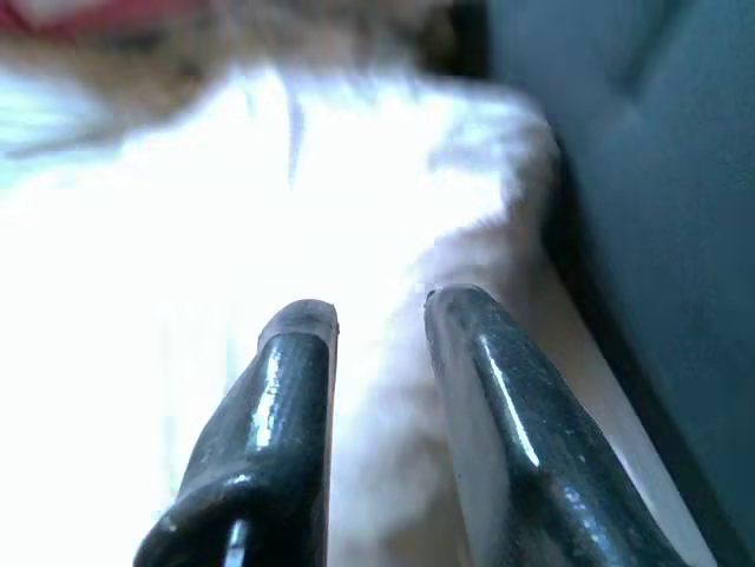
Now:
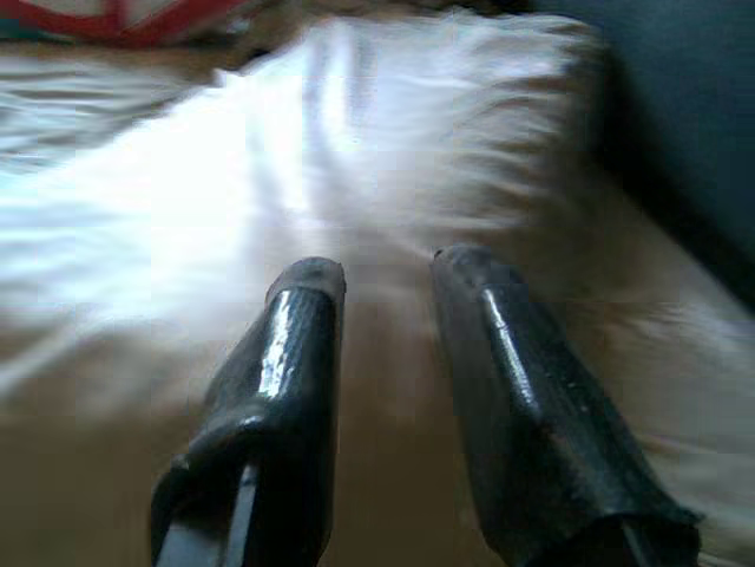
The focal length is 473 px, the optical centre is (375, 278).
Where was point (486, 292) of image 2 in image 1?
on the gripper
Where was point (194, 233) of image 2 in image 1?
[95, 447]
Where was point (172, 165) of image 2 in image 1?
[75, 294]
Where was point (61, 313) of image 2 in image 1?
out of view
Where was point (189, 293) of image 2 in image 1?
out of view
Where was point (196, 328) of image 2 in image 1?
out of view
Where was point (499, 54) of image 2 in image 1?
[457, 115]
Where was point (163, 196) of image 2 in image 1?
[62, 359]
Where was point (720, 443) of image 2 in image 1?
out of view
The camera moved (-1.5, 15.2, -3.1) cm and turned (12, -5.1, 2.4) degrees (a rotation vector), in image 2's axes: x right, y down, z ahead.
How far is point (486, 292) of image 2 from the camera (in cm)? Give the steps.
Same point in image 1: it moves with the camera, so can't triangulate
Depth: about 7.3 cm
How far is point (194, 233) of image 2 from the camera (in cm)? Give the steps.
Same point in image 1: (95, 447)
Lens distortion: small
Corrected for the turn = (95, 447) rotated by (-12, 5.1, -2.4) degrees = (133, 570)
Disparity in y = 570 - 233 = 337 px
Pixels from centre = 570 - 278 = 292 px
Depth = (focal length * move down - pixels from centre * move ahead) / disparity = (473 * 15.2 - 292 * (-3.1)) / 337 = (7189.6 - (-905.2)) / 337 = 8094.8 / 337 = 24.0 cm
